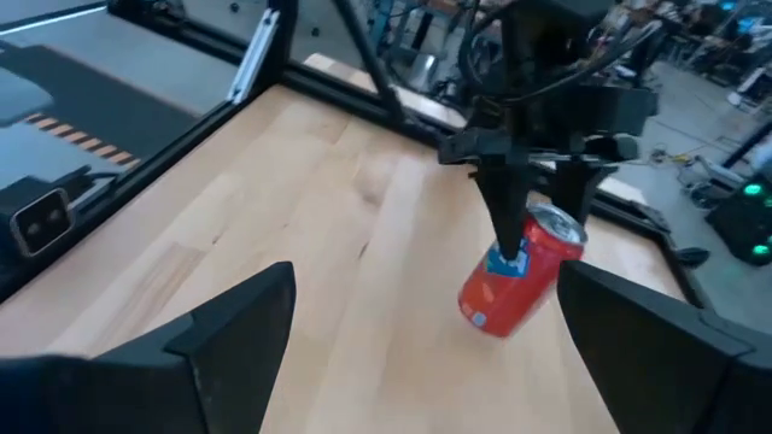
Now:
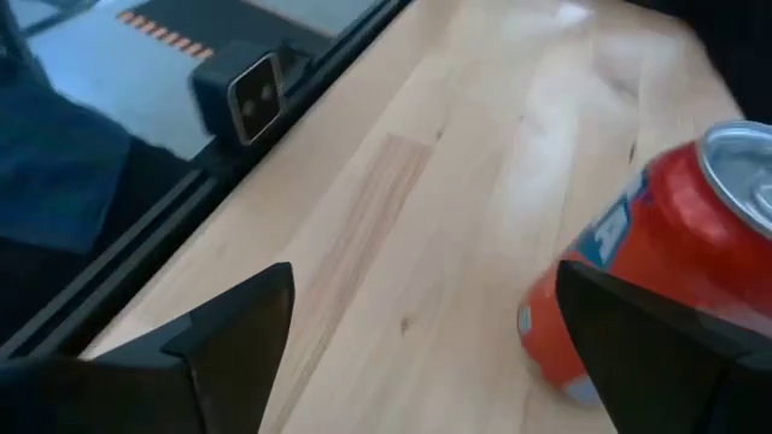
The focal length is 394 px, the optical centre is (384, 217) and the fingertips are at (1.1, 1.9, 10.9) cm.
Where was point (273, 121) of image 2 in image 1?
[64, 233]
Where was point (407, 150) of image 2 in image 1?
[184, 254]
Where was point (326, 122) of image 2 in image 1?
[118, 232]
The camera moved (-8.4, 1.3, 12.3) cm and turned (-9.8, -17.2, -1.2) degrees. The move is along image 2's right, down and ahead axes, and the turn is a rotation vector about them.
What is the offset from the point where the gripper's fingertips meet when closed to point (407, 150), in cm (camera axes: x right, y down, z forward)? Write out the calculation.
Same point in image 1: (184, 254)
Lens distortion: small
Corrected for the turn = (184, 254) rotated by (9.8, 17.2, 1.2) degrees = (317, 183)
Parallax in x = 317 - 407 = -90 px
Pixels from centre = 317 - 384 = -67 px
Depth = (focal length × move right - pixels from centre × move ahead) / parallax = (394 × (-8.4) - (-67) × 12.3) / (-90) = (-3309.6 - (-824.1)) / (-90) = -2485.5 / (-90) = 27.6 cm
Right of the camera = (x - centre x) × depth / focal length = (407 - 384) × 27.6 / 394 = 1.6 cm
Down from the camera = (y - centre y) × depth / focal length = (150 - 217) × 27.6 / 394 = -4.7 cm
From the fingertips = (right, down, depth) - fingertips = (1.6, -4.7, 27.6) - (1.1, 1.9, 10.9) = (0.5, -6.6, 16.7) cm
If I closed now, would that point be between the fingertips? no
